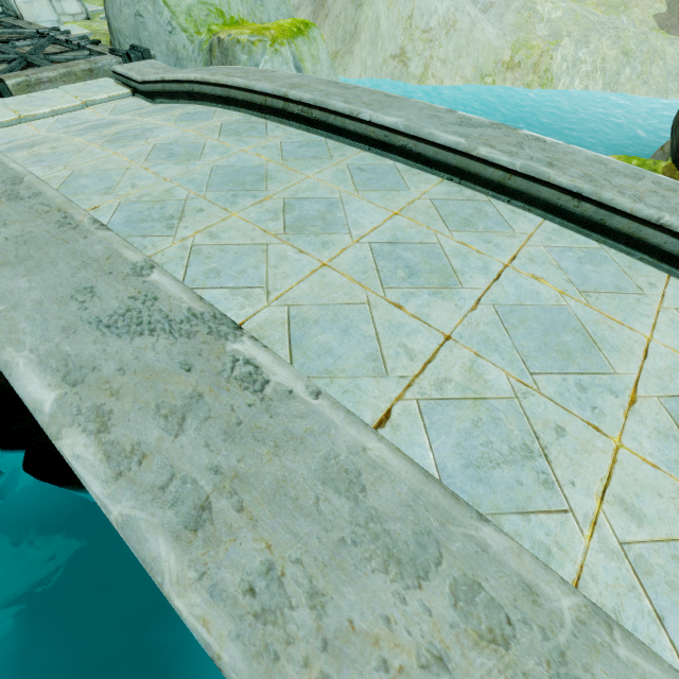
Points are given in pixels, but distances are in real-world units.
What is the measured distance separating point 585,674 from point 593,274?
2275mm

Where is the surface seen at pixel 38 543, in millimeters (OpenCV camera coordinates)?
(-8700, 5908, 9820)

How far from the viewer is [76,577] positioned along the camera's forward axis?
948 centimetres

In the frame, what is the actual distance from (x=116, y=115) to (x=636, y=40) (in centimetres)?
4973

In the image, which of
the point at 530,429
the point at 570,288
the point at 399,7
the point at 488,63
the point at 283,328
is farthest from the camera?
the point at 488,63

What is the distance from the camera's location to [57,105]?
4867 millimetres

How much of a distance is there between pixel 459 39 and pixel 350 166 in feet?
133

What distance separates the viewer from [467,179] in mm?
2939

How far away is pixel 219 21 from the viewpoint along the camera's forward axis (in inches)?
239

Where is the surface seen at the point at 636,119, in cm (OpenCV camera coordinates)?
(2888, -2144, 3306)

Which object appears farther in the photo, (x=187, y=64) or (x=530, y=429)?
(x=187, y=64)

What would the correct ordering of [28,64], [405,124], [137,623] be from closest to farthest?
[405,124], [28,64], [137,623]

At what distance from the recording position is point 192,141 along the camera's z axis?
3539 millimetres

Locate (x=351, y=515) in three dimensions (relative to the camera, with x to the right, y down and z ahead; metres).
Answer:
(0.04, 0.52, 1.00)

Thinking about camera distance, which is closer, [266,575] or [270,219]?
[266,575]

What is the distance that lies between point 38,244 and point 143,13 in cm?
714

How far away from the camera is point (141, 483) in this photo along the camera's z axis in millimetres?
1021

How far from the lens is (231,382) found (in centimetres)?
125

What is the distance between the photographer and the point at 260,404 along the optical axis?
47.4 inches

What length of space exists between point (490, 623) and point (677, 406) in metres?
1.65

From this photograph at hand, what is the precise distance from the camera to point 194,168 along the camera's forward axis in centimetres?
311

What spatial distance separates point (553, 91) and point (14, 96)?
43.3m
